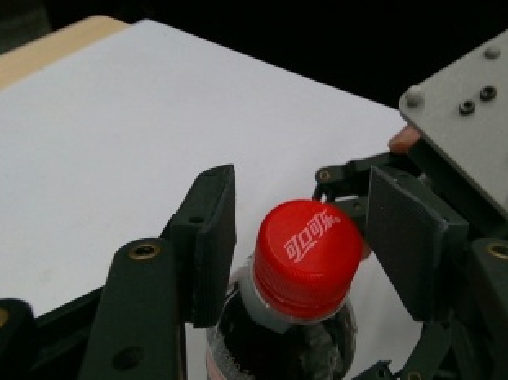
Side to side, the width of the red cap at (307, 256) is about 3.1 centimetres.
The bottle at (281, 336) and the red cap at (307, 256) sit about 3.9 centimetres from each other.
